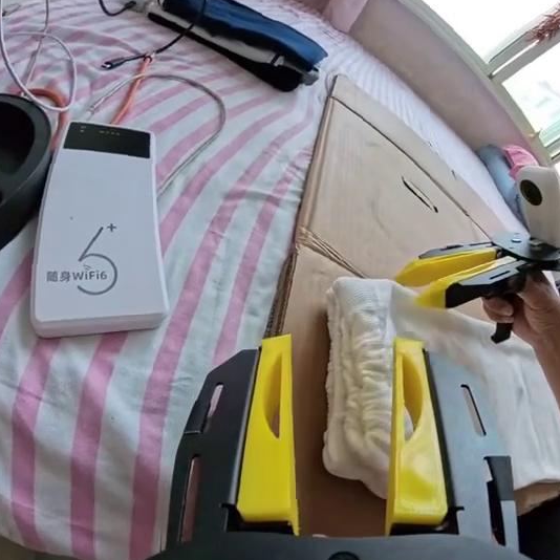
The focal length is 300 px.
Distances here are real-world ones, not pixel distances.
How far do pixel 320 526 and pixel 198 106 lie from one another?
20.58 inches

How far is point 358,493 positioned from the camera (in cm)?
21.1

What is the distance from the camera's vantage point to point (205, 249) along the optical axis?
0.286m

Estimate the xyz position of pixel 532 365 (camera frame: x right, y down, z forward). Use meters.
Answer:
(0.644, 0.193, 0.551)

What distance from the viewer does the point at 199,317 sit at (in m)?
0.245

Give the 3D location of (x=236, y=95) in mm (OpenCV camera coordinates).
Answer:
(-83, -314, 464)

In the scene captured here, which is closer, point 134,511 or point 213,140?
point 134,511

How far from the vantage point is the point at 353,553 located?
0.038 meters

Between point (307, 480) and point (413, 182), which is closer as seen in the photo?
point (307, 480)

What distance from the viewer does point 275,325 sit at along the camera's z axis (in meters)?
0.273

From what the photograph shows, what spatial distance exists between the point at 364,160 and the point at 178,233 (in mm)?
428

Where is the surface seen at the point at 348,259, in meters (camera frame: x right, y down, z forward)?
(0.085, -0.027, 0.365)

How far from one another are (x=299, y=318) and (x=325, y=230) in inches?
5.62

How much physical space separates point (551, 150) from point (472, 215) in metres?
2.542

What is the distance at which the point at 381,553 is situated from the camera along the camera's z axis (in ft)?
0.120

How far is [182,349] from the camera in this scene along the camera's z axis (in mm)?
222

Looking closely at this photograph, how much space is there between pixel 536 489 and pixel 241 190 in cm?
77.9

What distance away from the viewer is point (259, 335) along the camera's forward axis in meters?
0.265

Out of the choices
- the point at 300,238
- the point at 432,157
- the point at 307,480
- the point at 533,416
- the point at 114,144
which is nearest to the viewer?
the point at 307,480

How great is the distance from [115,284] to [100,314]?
2.6 centimetres

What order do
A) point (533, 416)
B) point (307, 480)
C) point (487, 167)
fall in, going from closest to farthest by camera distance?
point (307, 480) < point (533, 416) < point (487, 167)

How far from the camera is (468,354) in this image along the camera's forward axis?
37.4 cm

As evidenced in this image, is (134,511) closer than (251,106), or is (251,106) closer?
(134,511)
